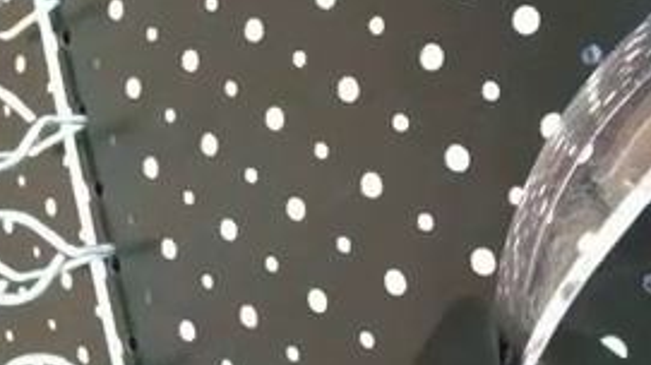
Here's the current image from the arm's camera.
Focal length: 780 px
- distant one of the surface at [214, 147], the surface at [527, 142]: surface at [214, 147]
- the surface at [347, 217] depth (centimetres): 19.6
- Euclidean the surface at [214, 147]–the surface at [150, 346] (centimetres): 6.7
- point-to-point distance the surface at [87, 121]–the surface at [299, 58] (centimetres): 8.4
- depth reading for the surface at [380, 301] (centimetres): 19.2
